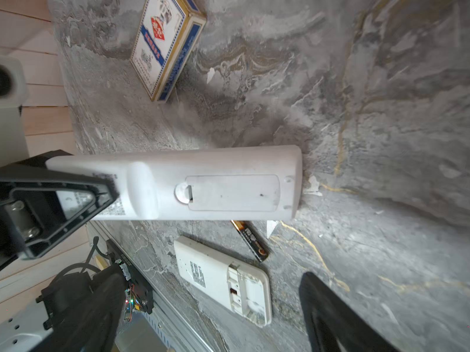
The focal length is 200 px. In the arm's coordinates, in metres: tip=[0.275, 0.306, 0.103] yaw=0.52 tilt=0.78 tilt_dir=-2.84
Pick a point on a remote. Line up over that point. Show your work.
Remote: at (216, 185)
Where the gripper would land: (284, 215)
Error right in the picture ≈ -0.026 m
Error up in the picture ≈ 0.031 m
Picture right, in the arm's axes = (cos(yaw), sin(yaw)) = (cos(0.52), sin(0.52)) = (0.868, 0.497)
Picture up, in the arm's axes = (-sin(yaw), cos(yaw)) = (-0.497, 0.868)
Move = error right × picture right + error up × picture up = -0.026 × (0.868, 0.497) + 0.031 × (-0.497, 0.868) = (-0.038, 0.014) m
Target = tip + move = (0.275, 0.306) + (-0.038, 0.014) = (0.237, 0.320) m
Distance to move = √((-0.038)² + 0.014²) = 0.040 m
Lined up before the move (within 0.02 m)? 0.040 ≥ 0.02, so no
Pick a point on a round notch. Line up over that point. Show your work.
Round notch: at (183, 192)
Where the gripper would land: (284, 215)
Error right in the picture ≈ -0.043 m
Error up in the picture ≈ 0.025 m
Picture right, in the arm's axes = (cos(yaw), sin(yaw)) = (cos(0.52), sin(0.52)) = (0.868, 0.497)
Picture up, in the arm's axes = (-sin(yaw), cos(yaw)) = (-0.497, 0.868)
Move = error right × picture right + error up × picture up = -0.043 × (0.868, 0.497) + 0.025 × (-0.497, 0.868) = (-0.050, 0.000) m
Target = tip + move = (0.275, 0.306) + (-0.050, 0.000) = (0.225, 0.306) m
Distance to move = √((-0.050)² + 0.000²) = 0.050 m
Lined up before the move (within 0.02 m)? 0.050 ≥ 0.02, so no
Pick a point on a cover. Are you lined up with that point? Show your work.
Cover: at (233, 192)
Where the gripper would land: (284, 215)
Error right in the picture ≈ -0.017 m
Error up in the picture ≈ 0.027 m
Picture right, in the arm's axes = (cos(yaw), sin(yaw)) = (cos(0.52), sin(0.52)) = (0.868, 0.497)
Picture up, in the arm's axes = (-sin(yaw), cos(yaw)) = (-0.497, 0.868)
Move = error right × picture right + error up × picture up = -0.017 × (0.868, 0.497) + 0.027 × (-0.497, 0.868) = (-0.028, 0.015) m
Target = tip + move = (0.275, 0.306) + (-0.028, 0.015) = (0.247, 0.321) m
Distance to move = √((-0.028)² + 0.015²) = 0.032 m
Lined up (within 0.02 m)? 0.032 ≥ 0.02, so no
